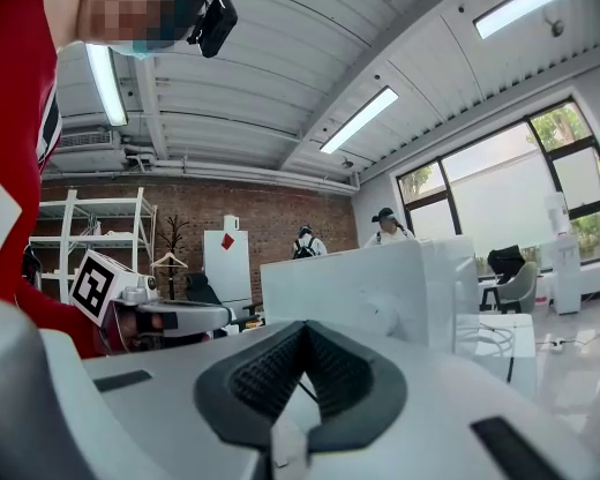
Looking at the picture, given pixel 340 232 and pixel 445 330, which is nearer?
pixel 445 330

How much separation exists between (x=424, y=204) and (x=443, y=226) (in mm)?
525

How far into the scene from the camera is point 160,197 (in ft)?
7.097

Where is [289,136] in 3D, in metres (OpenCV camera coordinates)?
(-0.159, -1.421, 2.192)

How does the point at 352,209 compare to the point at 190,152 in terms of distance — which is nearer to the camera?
the point at 190,152

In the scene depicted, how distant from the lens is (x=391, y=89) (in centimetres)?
121.9

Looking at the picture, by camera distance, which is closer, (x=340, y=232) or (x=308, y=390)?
(x=308, y=390)

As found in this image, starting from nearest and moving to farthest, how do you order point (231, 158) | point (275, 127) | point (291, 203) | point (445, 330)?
point (445, 330) → point (275, 127) → point (231, 158) → point (291, 203)

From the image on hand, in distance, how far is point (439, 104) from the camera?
1585 mm

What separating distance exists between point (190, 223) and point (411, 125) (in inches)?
141.50

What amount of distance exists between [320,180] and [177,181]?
2.367 meters

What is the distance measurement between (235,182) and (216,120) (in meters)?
1.139

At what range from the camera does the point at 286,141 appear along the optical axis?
2.416m

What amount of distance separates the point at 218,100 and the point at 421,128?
2885mm

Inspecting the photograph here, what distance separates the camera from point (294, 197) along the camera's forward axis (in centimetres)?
318.4

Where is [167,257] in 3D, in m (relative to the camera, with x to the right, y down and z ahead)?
(-1.536, 0.212, 1.764)

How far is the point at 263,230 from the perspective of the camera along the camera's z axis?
2.820 m

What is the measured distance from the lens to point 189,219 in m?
2.325

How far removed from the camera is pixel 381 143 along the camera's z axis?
2.543 metres

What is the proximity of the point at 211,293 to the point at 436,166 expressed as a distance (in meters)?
3.835

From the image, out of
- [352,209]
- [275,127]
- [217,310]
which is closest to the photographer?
[217,310]

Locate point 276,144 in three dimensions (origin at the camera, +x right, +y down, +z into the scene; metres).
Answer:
(-0.370, -1.457, 2.466)

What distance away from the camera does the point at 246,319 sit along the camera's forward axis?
4.481 feet
